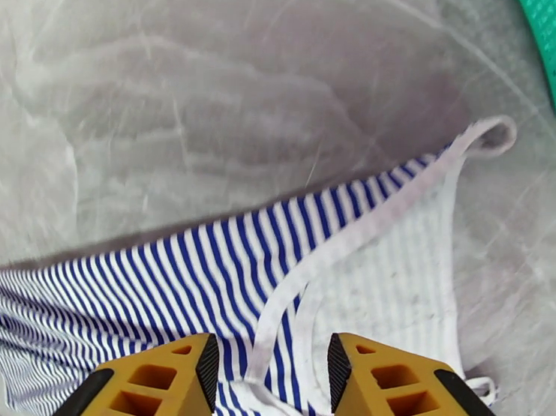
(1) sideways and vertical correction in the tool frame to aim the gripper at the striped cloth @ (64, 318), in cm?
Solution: 17.9 to the left and 10.6 down
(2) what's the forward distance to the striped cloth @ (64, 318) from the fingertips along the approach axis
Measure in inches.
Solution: 2.9
